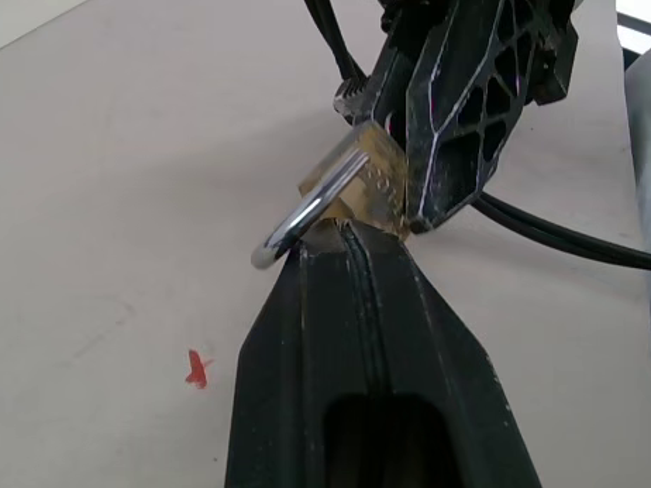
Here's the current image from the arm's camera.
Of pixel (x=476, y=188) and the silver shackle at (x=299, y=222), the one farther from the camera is pixel (x=476, y=188).
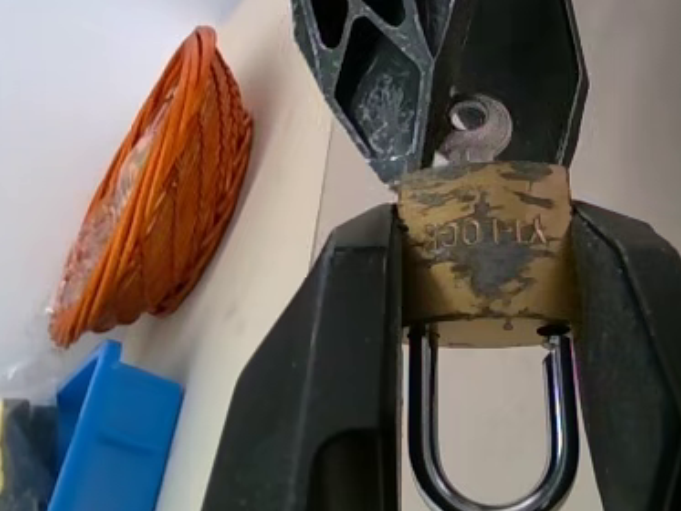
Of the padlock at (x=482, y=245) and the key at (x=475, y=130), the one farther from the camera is the key.
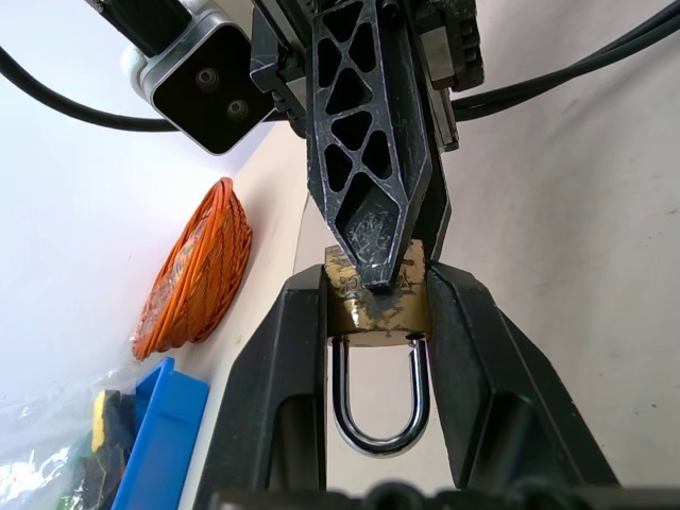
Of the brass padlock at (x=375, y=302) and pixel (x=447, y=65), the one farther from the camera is pixel (x=447, y=65).
